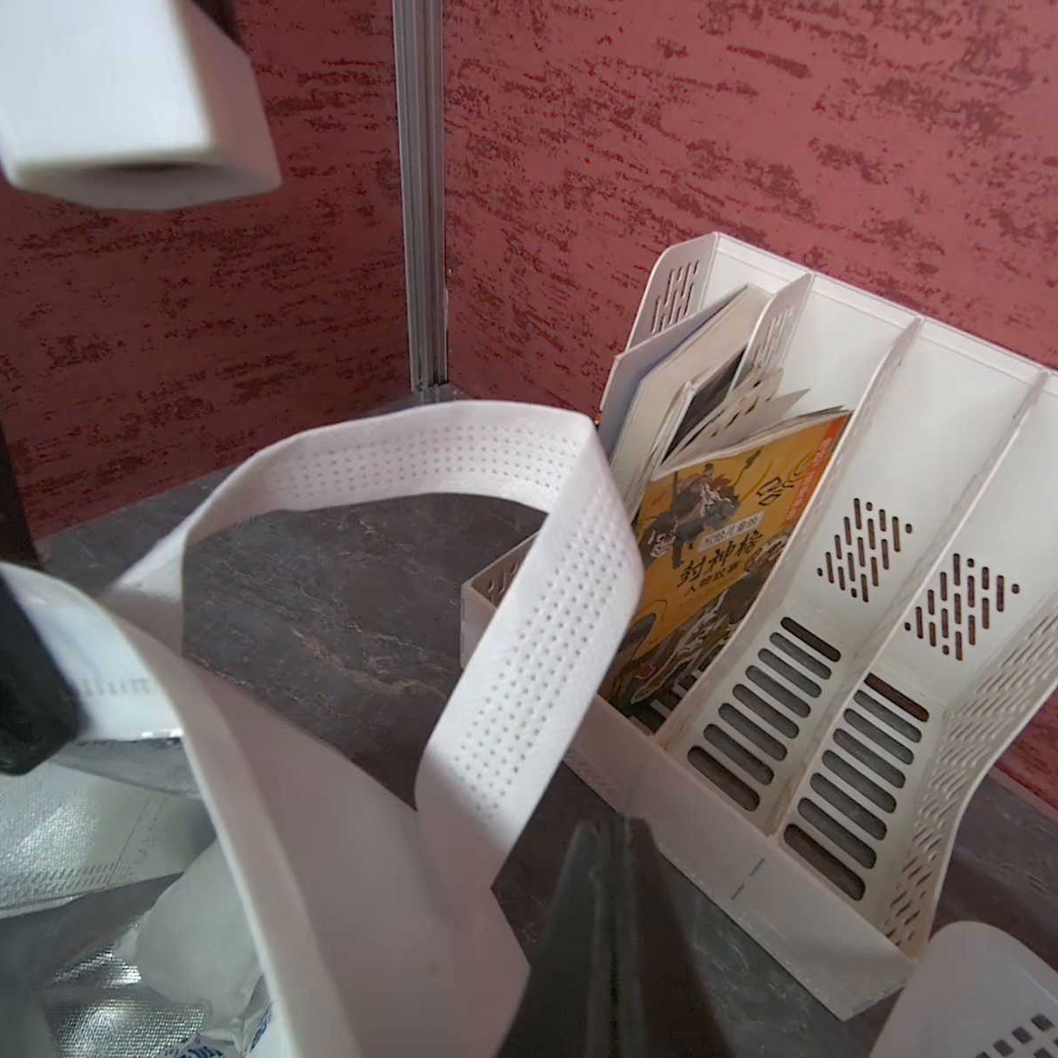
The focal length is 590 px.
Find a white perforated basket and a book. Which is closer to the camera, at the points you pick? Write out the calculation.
White perforated basket: pixel (1007, 494), depth: about 40.4 cm
Book: pixel (725, 501), depth: about 34.2 cm
Depths: 34.2 < 40.4
Closer: book
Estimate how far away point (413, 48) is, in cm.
56.4
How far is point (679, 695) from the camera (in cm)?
47.2
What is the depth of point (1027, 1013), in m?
0.282
